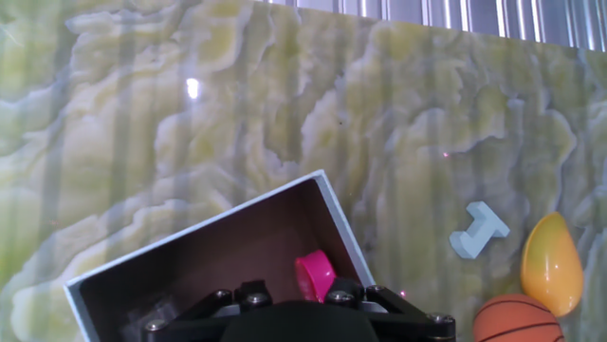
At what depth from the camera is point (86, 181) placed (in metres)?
0.278

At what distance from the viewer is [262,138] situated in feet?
1.031

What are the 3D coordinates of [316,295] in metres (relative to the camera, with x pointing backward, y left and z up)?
(-0.263, -0.006, -0.079)

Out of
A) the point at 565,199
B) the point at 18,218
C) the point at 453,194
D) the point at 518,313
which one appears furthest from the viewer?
the point at 565,199

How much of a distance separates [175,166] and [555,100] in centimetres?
33.7

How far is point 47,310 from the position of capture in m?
0.261

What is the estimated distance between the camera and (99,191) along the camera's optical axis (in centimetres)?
27.9

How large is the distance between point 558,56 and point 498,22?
0.222 ft

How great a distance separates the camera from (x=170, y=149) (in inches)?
11.62

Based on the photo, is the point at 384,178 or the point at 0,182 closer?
the point at 0,182

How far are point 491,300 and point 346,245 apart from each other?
13.7 centimetres

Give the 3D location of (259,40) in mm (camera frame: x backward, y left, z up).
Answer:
(-326, 35, 96)

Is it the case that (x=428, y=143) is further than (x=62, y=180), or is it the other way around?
(x=428, y=143)

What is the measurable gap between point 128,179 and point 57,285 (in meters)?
0.076

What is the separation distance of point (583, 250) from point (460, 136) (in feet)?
0.490

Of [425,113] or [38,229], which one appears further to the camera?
[425,113]

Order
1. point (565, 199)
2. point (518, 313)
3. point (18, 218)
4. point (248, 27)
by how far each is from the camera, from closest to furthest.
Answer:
point (18, 218) < point (518, 313) < point (248, 27) < point (565, 199)

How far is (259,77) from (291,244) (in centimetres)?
12.6

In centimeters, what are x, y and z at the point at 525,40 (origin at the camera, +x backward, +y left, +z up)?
(-39.5, -20.2, 11.6)

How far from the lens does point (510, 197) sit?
14.28 inches

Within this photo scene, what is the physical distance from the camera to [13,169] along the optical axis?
10.56 inches

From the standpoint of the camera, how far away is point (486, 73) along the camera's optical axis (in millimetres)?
377

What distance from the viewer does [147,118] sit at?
0.295 metres
